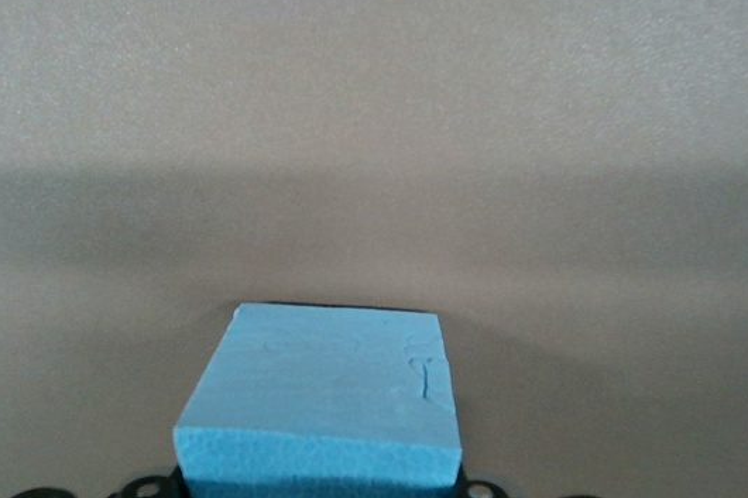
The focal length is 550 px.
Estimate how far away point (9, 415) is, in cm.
17.6
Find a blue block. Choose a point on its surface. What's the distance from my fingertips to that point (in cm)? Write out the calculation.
Where the fingertips would meet: pixel (328, 463), depth ≈ 16.4 cm
Blue block: pixel (316, 433), depth ≈ 11.5 cm
Ahead = object depth - fingertip depth = 11.5 - 16.4 = -4.9 cm
Right of the fingertips ≈ 0.1 cm
Down from the fingertips ≈ -2.5 cm
Distance = √(ahead² + right² + down²) = √((-4.9)² + 0.1² + (-2.5)²) = 5.5 cm
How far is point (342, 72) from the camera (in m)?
0.147
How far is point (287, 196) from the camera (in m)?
0.155
